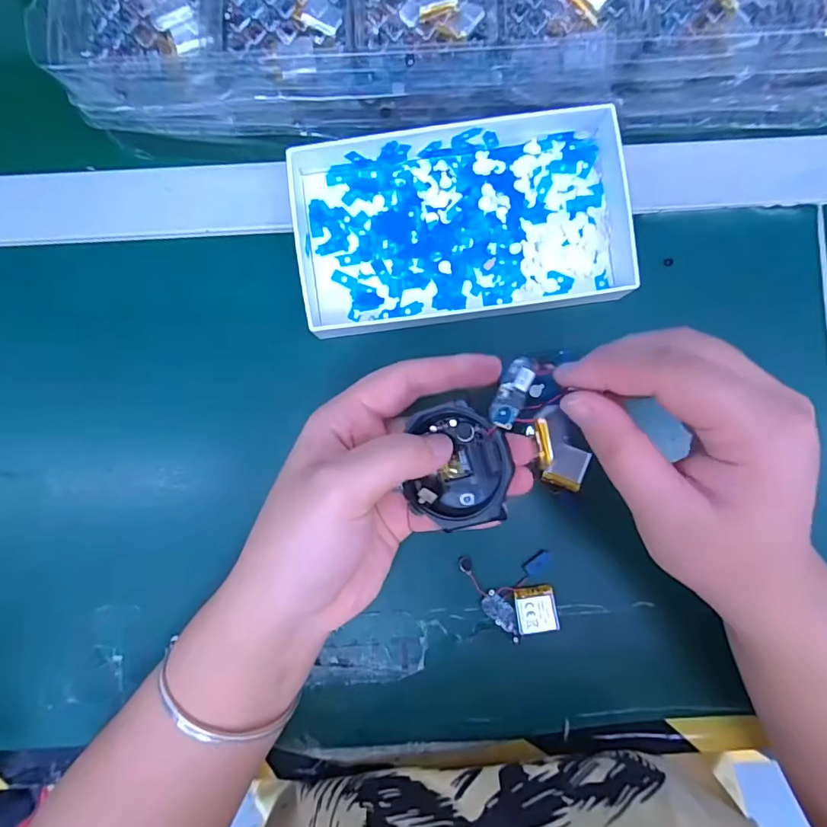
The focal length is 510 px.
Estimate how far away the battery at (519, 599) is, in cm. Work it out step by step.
Endpoints: (458, 560), (549, 560)
Actual size ≈ 5.0 cm
Apparent size = 549 − 458 = 91 px
Depth = focal length × actual size ÷ apparent size = 510 × 5.0 ÷ 91 = 28.0 cm
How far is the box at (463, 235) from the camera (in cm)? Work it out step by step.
Endpoints: (294, 244), (630, 197)
Actual size ≈ 18.5 cm
Apparent size = √((630 − 294)² + (244 − 197)²) = 339 px
Depth = focal length × actual size ÷ apparent size = 510 × 18.5 ÷ 339 = 27.8 cm
